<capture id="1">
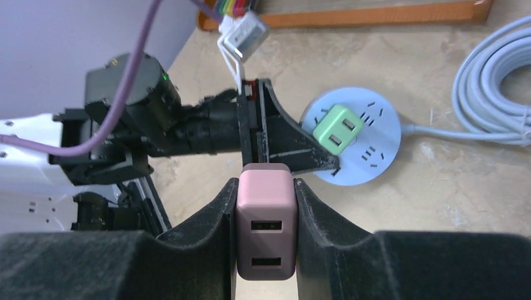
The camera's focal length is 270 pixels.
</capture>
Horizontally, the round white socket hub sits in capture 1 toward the right.
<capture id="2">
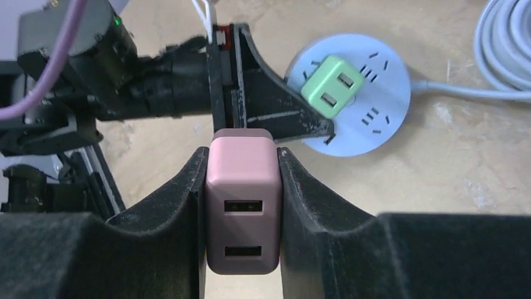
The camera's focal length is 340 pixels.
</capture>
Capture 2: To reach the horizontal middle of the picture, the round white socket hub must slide left.
